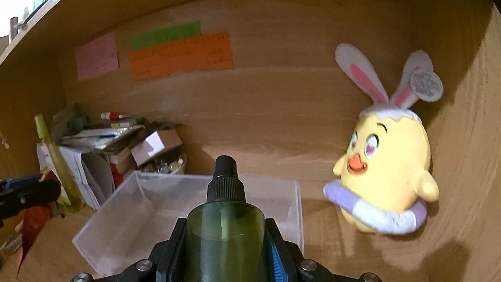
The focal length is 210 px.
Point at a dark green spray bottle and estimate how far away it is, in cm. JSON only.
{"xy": [227, 272], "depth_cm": 7.8}
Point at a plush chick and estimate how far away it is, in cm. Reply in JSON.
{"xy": [384, 166], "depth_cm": 19.9}
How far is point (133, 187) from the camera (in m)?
0.328
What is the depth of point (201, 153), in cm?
42.7
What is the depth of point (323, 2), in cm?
22.1
